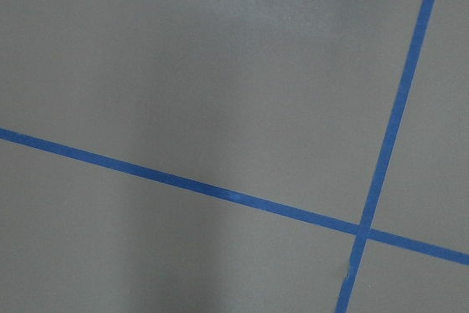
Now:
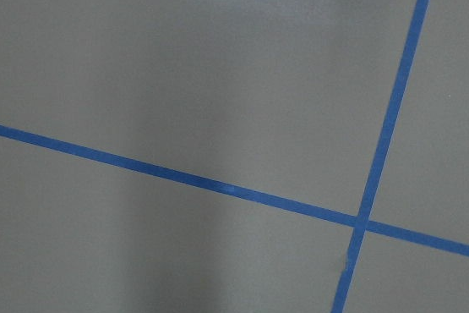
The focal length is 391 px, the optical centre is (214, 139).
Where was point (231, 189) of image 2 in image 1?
[236, 196]
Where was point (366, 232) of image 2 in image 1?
[368, 240]
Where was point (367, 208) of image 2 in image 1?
[368, 216]
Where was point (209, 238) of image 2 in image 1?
[213, 245]
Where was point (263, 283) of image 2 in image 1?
[266, 289]
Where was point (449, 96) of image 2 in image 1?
[449, 108]
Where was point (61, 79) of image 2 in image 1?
[71, 86]
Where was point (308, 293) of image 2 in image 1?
[310, 300]
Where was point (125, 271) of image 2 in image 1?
[131, 276]
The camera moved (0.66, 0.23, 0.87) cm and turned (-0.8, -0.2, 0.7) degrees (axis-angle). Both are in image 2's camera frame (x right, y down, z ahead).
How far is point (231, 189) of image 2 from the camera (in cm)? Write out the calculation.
Same point in image 1: (236, 196)
Lens distortion: small
Corrected for the turn = (236, 196) rotated by (0.8, 0.2, -0.7) degrees = (238, 190)
Shift in x = 238 - 231 = 7 px, too small to triangulate
Depth by eye ~ 35.3 cm
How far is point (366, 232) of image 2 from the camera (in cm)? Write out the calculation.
Same point in image 1: (368, 240)
Lens distortion: small
Corrected for the turn = (368, 240) rotated by (0.8, 0.2, -0.7) degrees = (370, 232)
Shift in x = 370 - 366 = 4 px, too small to triangulate
Depth by eye ~ 34.6 cm
